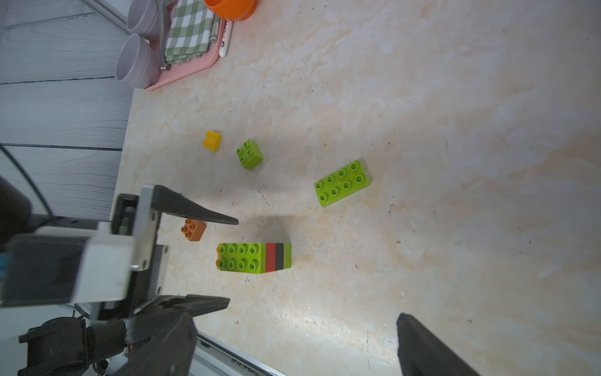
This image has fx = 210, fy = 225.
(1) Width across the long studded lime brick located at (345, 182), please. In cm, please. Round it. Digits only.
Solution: 3
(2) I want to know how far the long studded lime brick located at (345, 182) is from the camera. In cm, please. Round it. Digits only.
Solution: 25
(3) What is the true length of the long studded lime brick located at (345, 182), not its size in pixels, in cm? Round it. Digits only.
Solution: 6
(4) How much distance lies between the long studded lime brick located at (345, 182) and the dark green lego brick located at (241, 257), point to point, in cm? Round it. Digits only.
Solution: 15
